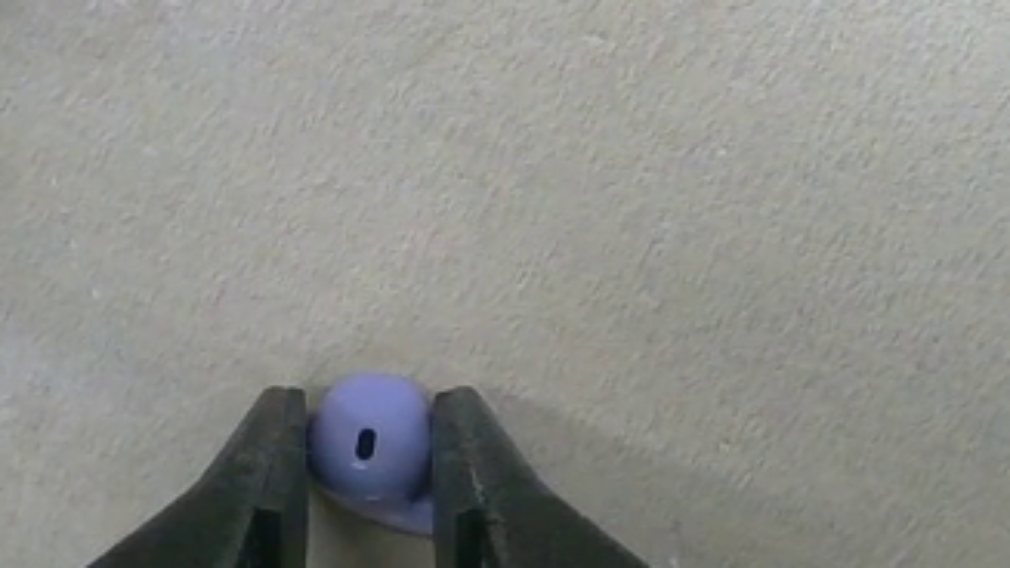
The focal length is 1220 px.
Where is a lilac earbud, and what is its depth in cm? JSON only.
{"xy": [372, 424], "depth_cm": 14.6}
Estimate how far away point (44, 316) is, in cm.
15.6
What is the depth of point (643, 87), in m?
0.147
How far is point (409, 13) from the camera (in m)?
0.148
